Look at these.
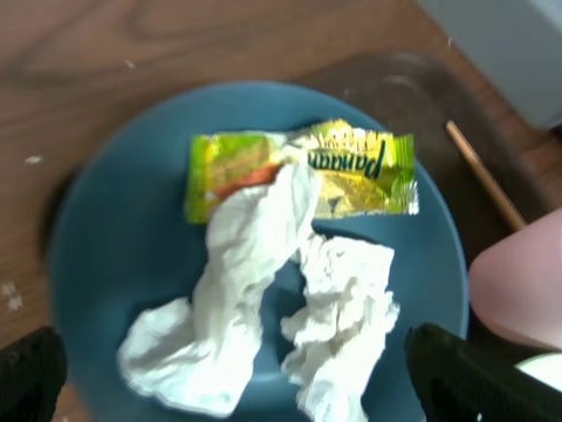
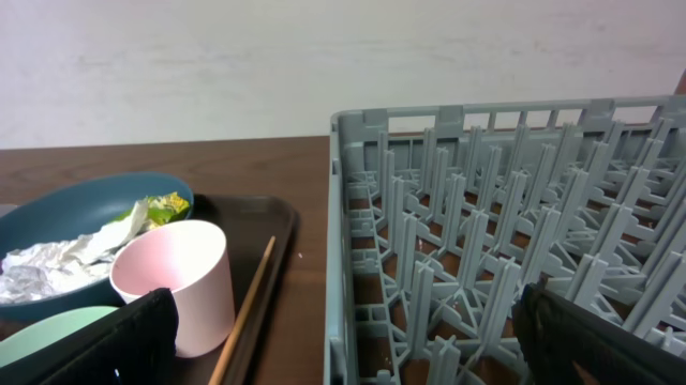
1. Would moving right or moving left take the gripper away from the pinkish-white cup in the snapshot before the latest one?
left
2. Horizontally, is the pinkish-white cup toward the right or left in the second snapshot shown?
left
